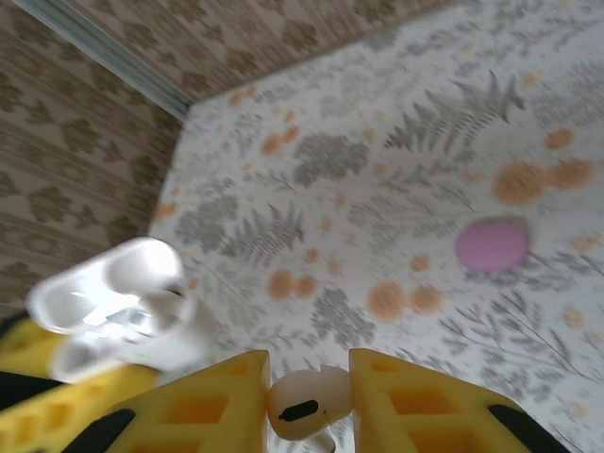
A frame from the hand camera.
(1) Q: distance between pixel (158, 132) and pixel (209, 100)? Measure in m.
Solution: 0.148 meters.
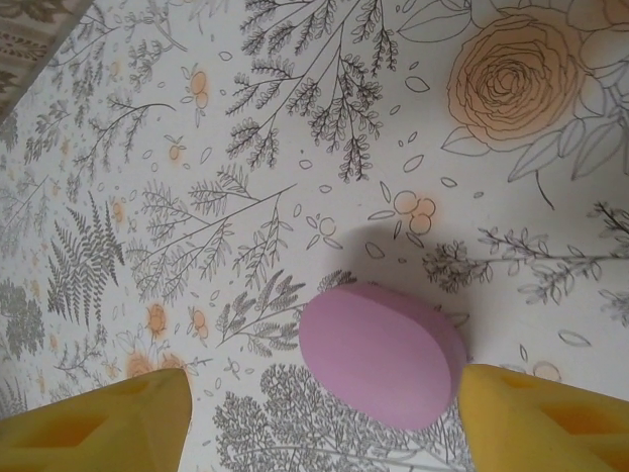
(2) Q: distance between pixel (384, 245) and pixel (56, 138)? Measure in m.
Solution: 0.314 meters.
